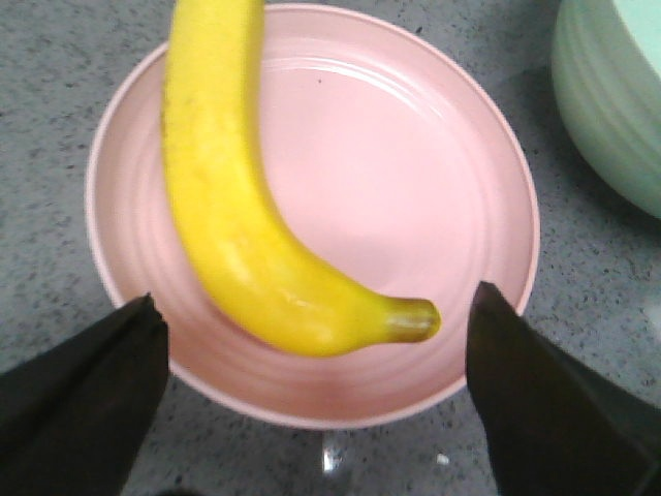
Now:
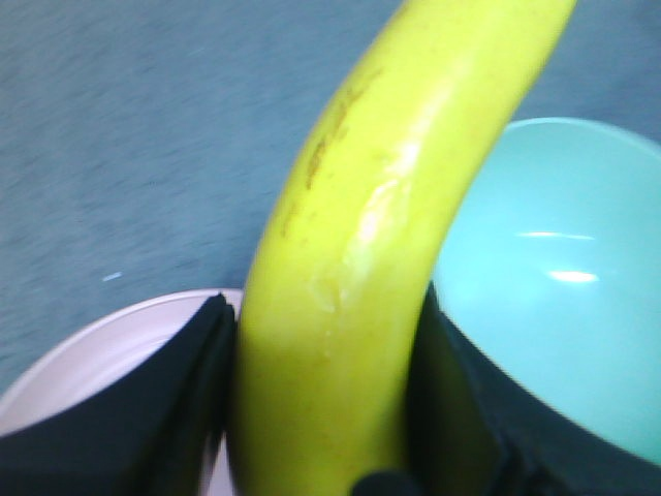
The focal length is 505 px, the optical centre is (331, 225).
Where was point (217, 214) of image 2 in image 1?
out of view
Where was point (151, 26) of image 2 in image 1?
out of view
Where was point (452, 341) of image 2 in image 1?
on the gripper
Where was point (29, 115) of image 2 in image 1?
out of view
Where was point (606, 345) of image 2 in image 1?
out of view
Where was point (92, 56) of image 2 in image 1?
out of view
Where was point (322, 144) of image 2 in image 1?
moved
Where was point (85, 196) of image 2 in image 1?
out of view
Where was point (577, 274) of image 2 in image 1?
out of view
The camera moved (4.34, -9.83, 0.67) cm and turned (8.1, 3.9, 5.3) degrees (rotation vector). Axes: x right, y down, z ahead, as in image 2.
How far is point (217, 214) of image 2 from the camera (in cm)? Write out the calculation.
Match in image 1: out of view, so can't triangulate
Estimated depth: about 31.6 cm
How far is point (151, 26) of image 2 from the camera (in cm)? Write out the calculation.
Match in image 1: out of view, so can't triangulate
Estimated depth: about 38.4 cm
